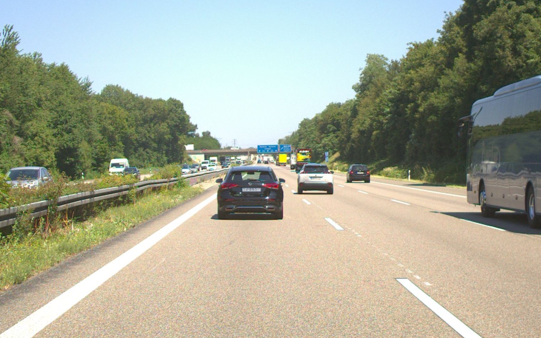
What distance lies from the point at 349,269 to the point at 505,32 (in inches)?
2518

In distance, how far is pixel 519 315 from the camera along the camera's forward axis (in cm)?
1238

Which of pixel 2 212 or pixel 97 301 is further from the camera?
pixel 2 212

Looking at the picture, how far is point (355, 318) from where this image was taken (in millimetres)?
12018

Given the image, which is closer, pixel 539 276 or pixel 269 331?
pixel 269 331

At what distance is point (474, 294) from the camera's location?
14.3 meters

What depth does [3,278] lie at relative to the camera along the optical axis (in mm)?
14522

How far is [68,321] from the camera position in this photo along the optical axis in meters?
11.7

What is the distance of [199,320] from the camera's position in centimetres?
1180

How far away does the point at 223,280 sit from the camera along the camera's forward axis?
15745 millimetres

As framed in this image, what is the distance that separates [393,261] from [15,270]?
6.21 meters

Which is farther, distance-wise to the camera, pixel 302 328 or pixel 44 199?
pixel 44 199

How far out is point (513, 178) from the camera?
32113 millimetres

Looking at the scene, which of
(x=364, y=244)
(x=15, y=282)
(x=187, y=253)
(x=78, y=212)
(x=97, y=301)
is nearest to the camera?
(x=97, y=301)

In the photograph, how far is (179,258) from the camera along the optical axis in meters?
19.3

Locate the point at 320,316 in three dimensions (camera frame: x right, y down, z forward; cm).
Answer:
(50, 146, 1218)

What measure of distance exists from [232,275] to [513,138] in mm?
17260

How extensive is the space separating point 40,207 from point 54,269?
4.92m

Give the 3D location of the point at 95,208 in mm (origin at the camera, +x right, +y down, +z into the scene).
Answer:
(-4487, 1019, 31260)

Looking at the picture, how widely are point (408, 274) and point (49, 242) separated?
7669mm

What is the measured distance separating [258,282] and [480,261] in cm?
473

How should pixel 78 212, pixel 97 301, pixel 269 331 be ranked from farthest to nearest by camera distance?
pixel 78 212 → pixel 97 301 → pixel 269 331

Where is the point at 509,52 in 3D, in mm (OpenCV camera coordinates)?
(15312, -7454, 78360)
